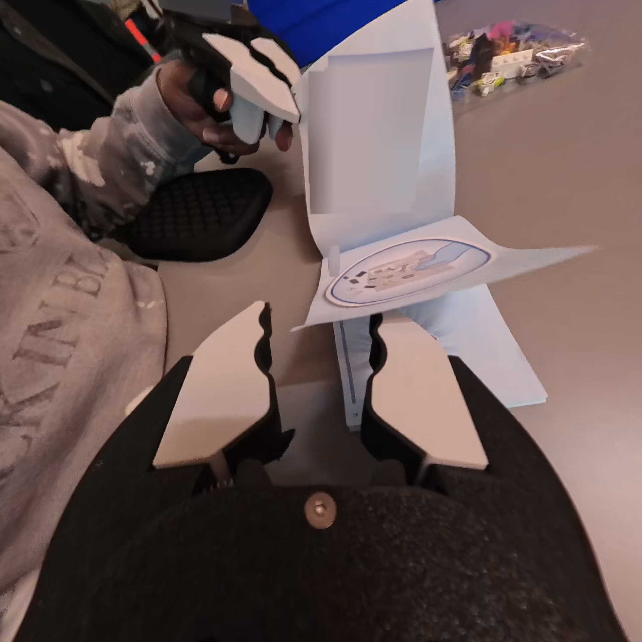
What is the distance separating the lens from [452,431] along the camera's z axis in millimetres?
68

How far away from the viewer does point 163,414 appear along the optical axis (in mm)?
72

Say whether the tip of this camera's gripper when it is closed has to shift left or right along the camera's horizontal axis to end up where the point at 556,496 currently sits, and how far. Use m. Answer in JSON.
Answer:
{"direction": "right", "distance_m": 0.048}

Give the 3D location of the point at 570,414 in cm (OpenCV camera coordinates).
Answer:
(12.3, 4.6, 13.3)

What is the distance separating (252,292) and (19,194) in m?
0.186

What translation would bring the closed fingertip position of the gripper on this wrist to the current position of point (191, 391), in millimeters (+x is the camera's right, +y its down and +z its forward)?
(-38, 29, -66)

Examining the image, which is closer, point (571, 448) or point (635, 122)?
point (571, 448)

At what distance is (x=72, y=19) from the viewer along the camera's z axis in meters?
0.754

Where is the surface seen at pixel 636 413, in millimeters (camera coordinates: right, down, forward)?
(147, 43, 126)

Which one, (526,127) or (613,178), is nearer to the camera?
(613,178)

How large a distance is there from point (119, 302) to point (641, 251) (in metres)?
0.360

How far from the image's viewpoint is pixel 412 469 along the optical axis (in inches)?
2.58

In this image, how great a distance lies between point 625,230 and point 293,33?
499 millimetres

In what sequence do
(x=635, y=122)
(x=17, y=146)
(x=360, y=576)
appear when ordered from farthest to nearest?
(x=17, y=146)
(x=635, y=122)
(x=360, y=576)

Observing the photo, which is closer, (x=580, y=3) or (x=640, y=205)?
(x=640, y=205)

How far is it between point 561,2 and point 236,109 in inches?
15.51

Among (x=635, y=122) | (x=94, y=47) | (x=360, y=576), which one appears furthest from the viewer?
(x=94, y=47)

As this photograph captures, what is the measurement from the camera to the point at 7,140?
26.7 cm

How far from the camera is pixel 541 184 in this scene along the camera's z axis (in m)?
0.200

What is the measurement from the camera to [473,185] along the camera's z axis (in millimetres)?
219

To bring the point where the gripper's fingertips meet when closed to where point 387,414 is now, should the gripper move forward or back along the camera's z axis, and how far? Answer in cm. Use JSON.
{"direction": "back", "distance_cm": 7.2}

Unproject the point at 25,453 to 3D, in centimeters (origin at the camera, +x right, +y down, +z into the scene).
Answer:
(-15.9, 7.1, 14.5)

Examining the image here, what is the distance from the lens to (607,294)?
0.153 meters

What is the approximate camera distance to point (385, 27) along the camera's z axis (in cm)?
15.2

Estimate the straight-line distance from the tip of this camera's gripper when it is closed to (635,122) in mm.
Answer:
276

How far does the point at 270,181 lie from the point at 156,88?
0.128 metres

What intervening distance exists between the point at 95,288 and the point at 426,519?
265mm
